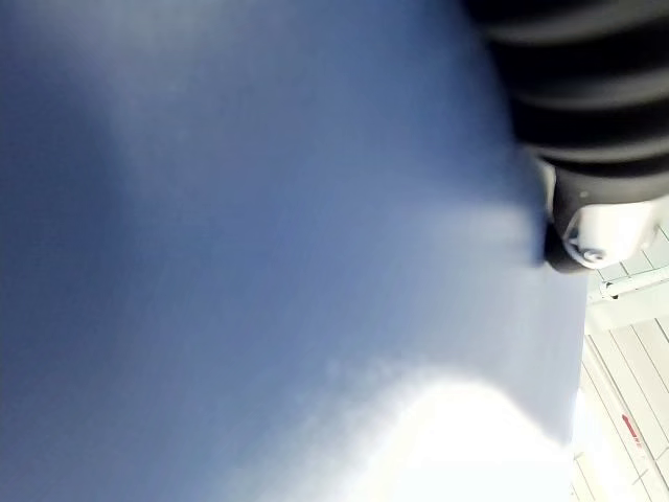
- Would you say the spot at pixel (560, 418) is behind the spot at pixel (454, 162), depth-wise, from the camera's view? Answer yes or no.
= yes
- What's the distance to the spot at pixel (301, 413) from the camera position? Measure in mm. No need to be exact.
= 47
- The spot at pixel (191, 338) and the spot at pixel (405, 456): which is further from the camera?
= spot at pixel (405, 456)
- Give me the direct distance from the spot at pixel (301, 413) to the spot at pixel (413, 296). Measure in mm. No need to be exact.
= 28
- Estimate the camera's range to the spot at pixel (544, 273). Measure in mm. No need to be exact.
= 93
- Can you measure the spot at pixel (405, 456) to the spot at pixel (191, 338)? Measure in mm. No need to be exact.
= 49
